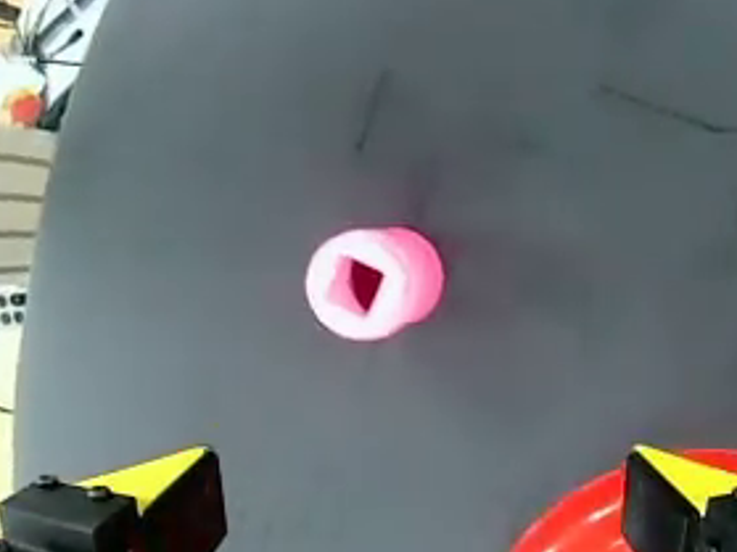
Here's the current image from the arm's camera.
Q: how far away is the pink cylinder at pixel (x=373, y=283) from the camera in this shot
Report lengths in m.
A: 0.193
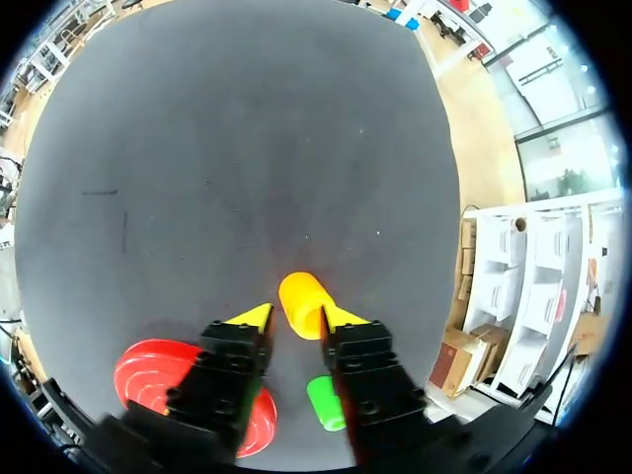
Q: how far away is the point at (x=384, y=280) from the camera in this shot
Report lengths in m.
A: 0.163
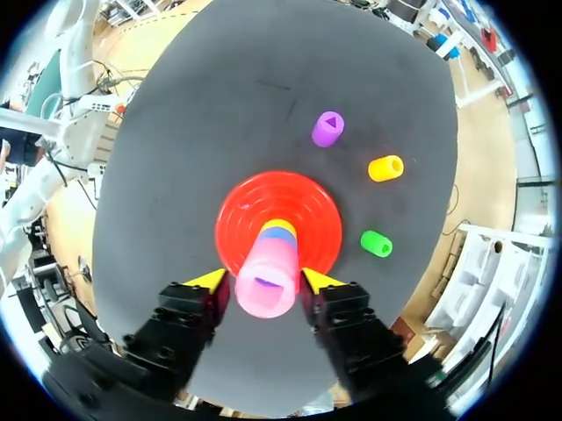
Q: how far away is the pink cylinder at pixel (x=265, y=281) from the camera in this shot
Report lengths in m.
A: 0.106
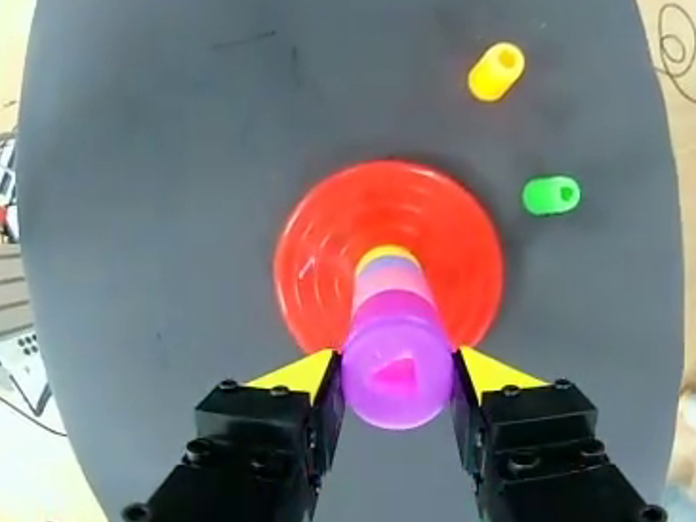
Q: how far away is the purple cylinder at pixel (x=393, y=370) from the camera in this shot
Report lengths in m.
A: 0.114
